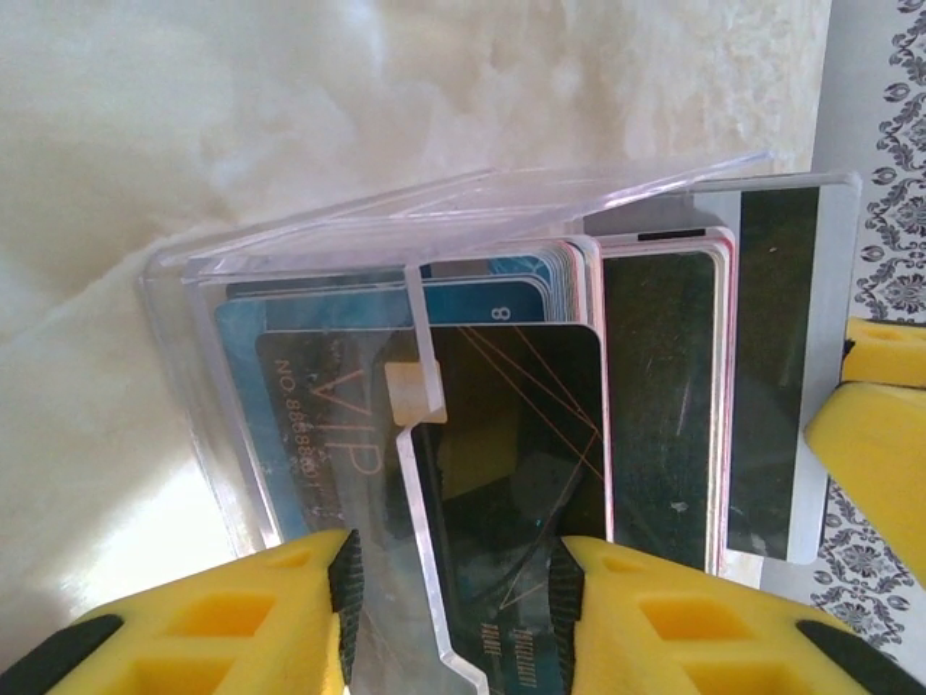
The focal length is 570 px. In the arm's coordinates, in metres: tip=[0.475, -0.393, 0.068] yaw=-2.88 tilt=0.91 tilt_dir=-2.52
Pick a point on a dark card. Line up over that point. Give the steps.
Dark card: at (507, 477)
Where the gripper would land: (450, 556)
Offset right in the image ~ 0.003 m
Offset up in the image ~ 0.016 m
Image right, in the arm's axes = (cos(yaw), sin(yaw)) = (cos(-2.88), sin(-2.88)) = (-0.966, -0.259)
Image up, in the arm's axes = (-sin(yaw), cos(yaw)) = (0.259, -0.966)
Move = offset right * image right + offset up * image up = 0.003 * (-0.966, -0.259) + 0.016 * (0.259, -0.966) = (0.001, -0.016) m
Goal = tip + move = (0.475, -0.393) + (0.001, -0.016) = (0.476, -0.409) m
Length of the move = sqrt(0.001**2 + (-0.016)**2) = 0.016 m
Already lined up (within 0.02 m)? 0.016 < 0.02, so yes
